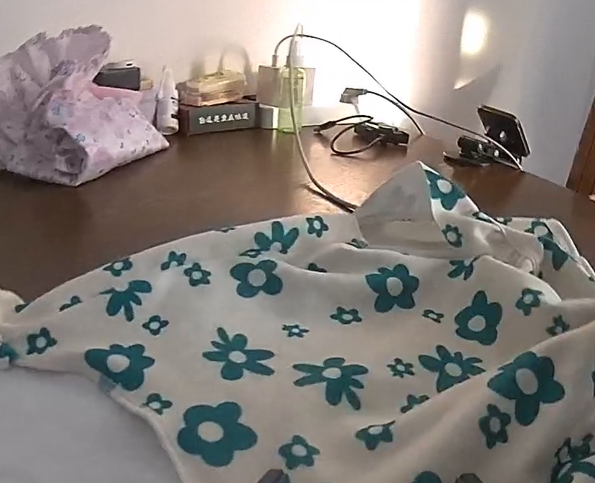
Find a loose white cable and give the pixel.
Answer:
[299, 143]

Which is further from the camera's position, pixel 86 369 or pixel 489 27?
pixel 489 27

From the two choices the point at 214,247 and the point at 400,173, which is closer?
the point at 214,247

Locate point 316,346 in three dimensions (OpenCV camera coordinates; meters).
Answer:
(0.008, 0.047, 0.236)

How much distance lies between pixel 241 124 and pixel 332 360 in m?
0.539

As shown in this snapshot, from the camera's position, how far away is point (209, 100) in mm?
715

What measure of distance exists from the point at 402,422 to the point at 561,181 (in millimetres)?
1272

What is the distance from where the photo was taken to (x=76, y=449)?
173 mm

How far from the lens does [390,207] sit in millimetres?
328

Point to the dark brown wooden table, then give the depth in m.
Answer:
(88,215), 0.411 m

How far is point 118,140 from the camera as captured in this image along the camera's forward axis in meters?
0.517

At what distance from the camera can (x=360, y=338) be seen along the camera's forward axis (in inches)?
9.53

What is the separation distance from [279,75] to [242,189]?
11.76 inches

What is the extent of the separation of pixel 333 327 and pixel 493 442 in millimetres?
106

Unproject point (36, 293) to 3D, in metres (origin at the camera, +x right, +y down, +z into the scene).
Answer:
(-0.156, 0.023, 0.289)

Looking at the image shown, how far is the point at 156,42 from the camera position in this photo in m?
0.719

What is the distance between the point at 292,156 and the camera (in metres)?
0.586

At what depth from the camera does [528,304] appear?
0.758ft

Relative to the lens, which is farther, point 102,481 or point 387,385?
point 387,385
